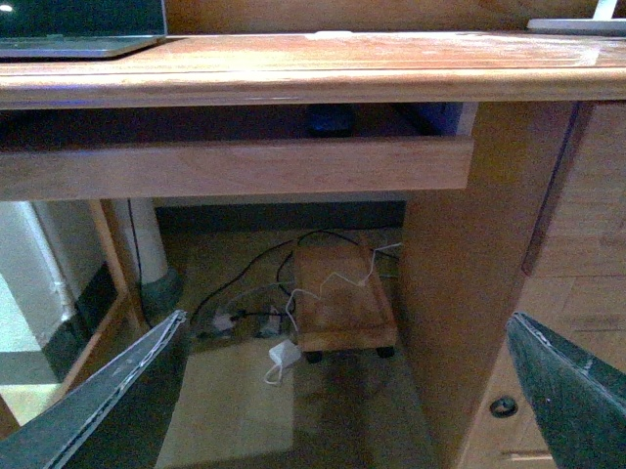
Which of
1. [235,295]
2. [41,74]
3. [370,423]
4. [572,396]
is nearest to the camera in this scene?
[572,396]

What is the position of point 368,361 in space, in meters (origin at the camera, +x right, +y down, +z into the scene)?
(0.133, 0.297, 0.946)

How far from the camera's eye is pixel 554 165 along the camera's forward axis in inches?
15.49

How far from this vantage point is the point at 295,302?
1002 millimetres

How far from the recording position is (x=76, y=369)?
859mm

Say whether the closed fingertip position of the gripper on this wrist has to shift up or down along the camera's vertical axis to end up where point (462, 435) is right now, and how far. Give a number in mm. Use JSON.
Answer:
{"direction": "down", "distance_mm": 302}

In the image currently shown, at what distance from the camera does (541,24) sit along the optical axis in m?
0.638

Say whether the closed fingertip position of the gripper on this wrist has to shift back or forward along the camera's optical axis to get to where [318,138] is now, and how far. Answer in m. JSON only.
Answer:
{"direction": "forward", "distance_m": 0.248}

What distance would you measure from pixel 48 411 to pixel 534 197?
1.545 feet

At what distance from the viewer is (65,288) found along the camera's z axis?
884 mm

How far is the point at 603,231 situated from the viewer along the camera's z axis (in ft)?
1.360

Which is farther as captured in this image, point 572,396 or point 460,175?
point 460,175

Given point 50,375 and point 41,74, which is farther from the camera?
point 50,375

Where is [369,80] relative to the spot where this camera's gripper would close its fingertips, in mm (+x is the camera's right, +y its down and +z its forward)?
(39, -156, 225)

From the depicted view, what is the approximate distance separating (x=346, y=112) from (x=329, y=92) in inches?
1.42

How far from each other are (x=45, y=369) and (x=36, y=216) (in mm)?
342

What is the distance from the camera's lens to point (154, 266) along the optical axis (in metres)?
1.024

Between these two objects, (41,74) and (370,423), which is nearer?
(41,74)

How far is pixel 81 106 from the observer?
32.1 cm

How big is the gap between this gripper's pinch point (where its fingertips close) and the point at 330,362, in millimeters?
890

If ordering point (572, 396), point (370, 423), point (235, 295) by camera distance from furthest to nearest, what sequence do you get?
1. point (235, 295)
2. point (370, 423)
3. point (572, 396)

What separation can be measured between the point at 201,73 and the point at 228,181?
3.65 inches

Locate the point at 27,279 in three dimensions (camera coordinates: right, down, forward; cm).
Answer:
(-60.3, 8.6, 81.4)

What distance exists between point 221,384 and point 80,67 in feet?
2.433

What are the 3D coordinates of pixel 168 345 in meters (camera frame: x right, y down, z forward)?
(-0.032, 0.024, 0.087)

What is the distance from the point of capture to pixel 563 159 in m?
0.380

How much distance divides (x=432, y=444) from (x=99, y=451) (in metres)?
0.870
